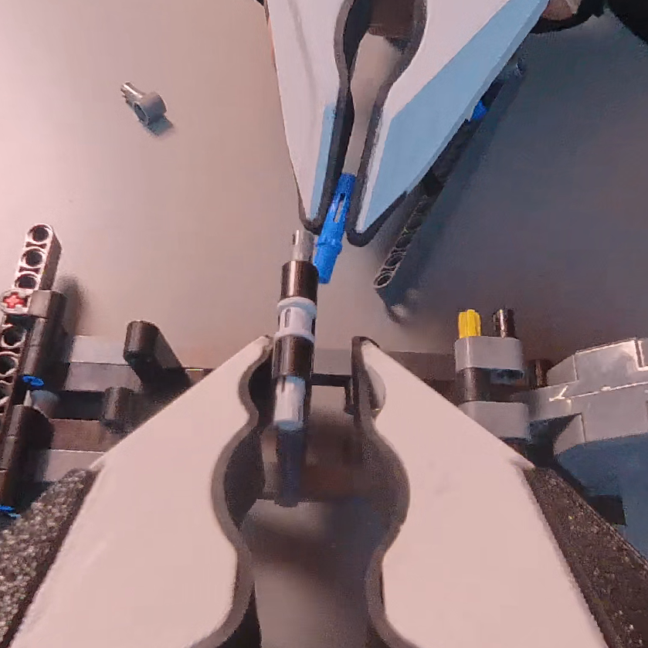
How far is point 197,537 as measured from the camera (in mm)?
80

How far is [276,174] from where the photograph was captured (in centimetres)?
21.7

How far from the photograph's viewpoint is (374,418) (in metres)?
0.111

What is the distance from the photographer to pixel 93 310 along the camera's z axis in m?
0.183

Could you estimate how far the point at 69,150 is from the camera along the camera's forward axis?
21.1 centimetres

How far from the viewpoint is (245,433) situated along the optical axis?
102 millimetres

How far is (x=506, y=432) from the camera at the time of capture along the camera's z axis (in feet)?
0.428
